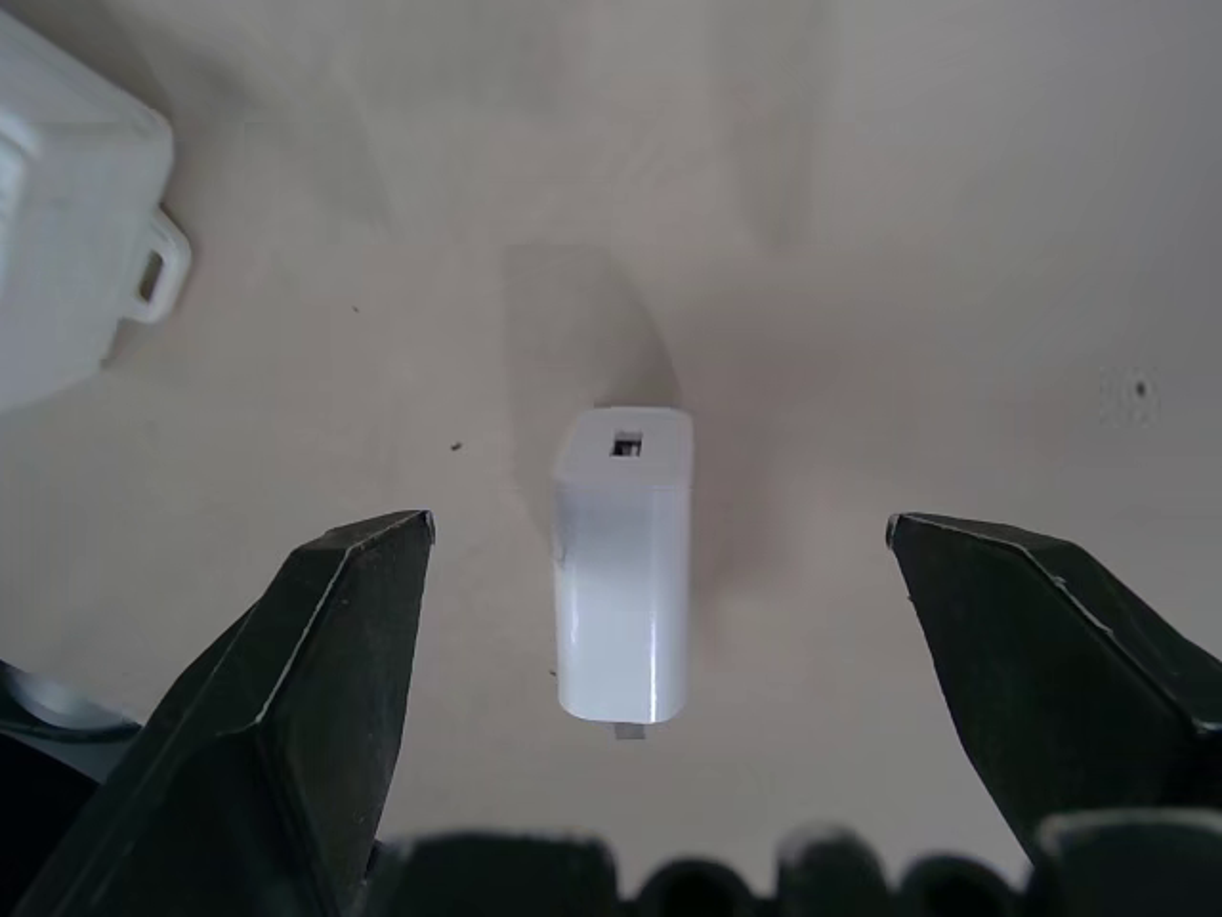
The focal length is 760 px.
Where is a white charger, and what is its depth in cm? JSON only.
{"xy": [621, 476], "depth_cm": 11.9}
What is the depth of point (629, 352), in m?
0.147
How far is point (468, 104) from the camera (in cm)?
13.1
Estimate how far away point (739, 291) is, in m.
0.140
